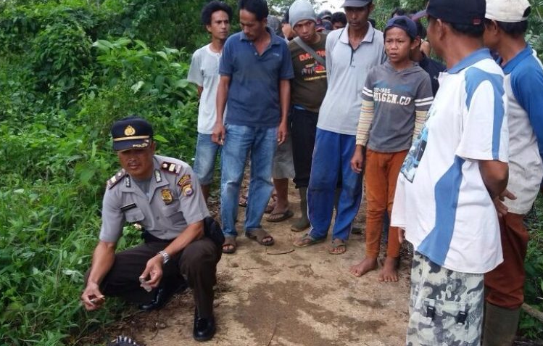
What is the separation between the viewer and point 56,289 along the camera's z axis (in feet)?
11.0

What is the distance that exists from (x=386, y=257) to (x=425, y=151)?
2.25 meters

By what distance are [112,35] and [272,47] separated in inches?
205

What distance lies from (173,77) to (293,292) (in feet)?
13.5

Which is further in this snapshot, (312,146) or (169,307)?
(312,146)

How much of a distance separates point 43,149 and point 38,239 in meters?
1.86

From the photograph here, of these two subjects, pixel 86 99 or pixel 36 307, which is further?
pixel 86 99

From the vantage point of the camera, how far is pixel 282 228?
4.95 m

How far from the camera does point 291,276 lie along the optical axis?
158 inches

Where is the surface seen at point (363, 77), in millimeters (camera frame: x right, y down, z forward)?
(692, -719, 3984)

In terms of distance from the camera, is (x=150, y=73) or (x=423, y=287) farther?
(x=150, y=73)

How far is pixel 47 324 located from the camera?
3.23 m

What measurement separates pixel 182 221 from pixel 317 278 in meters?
1.19

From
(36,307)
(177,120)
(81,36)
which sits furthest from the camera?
(81,36)

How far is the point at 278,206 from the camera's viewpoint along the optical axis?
5.16 m

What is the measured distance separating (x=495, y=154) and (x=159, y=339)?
2275 millimetres

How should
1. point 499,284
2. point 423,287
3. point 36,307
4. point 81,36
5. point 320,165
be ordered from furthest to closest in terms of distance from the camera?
point 81,36, point 320,165, point 36,307, point 499,284, point 423,287

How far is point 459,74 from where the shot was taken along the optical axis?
1967 mm

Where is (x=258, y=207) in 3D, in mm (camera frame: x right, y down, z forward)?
(-111, 290, 4516)

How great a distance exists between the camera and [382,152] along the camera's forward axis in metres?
3.76

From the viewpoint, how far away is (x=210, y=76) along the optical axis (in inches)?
185

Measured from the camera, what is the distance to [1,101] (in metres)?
6.80

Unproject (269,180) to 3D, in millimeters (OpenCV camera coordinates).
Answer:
(-18, 67, 4434)
